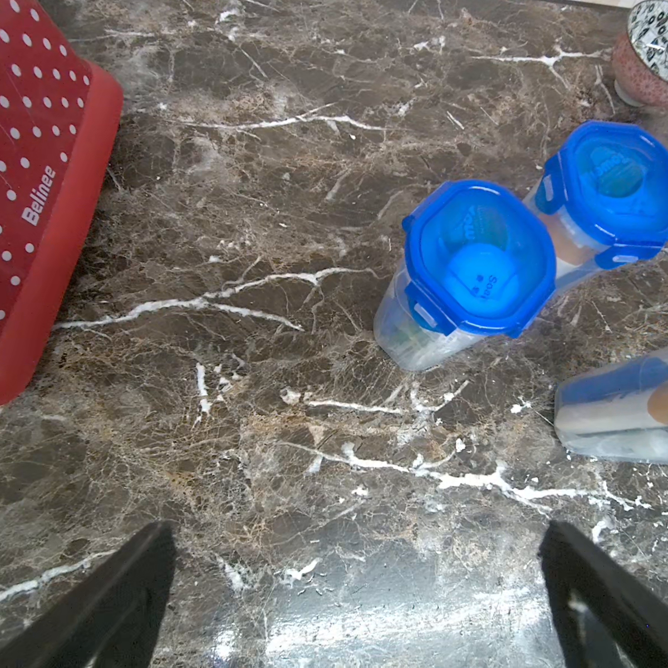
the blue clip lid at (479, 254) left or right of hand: right
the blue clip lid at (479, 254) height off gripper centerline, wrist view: up by 3 centimeters
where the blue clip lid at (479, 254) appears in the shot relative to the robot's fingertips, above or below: above
